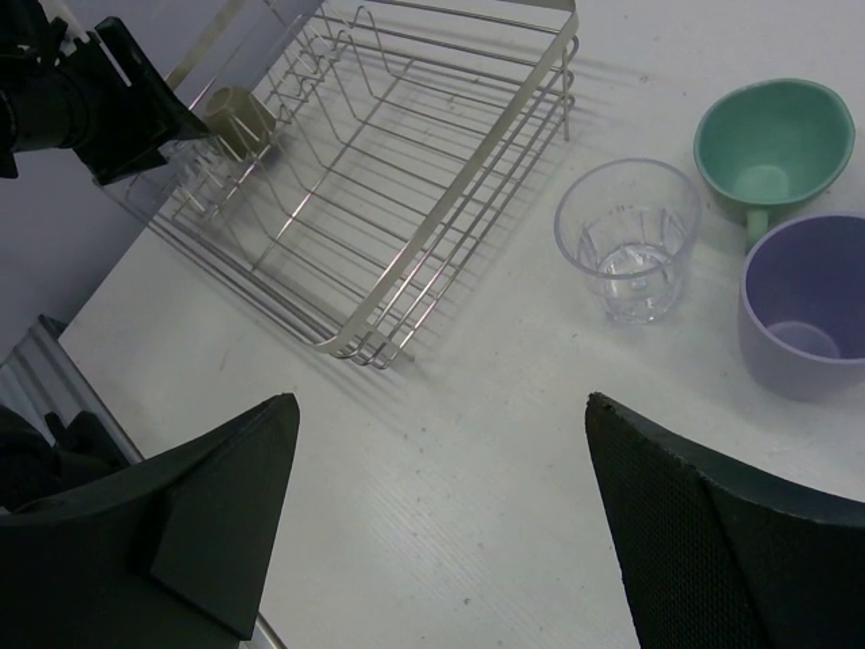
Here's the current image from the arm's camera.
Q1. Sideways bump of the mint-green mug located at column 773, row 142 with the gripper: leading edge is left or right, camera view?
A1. Right.

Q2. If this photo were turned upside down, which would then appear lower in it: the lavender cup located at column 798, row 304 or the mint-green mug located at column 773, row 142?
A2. The mint-green mug.

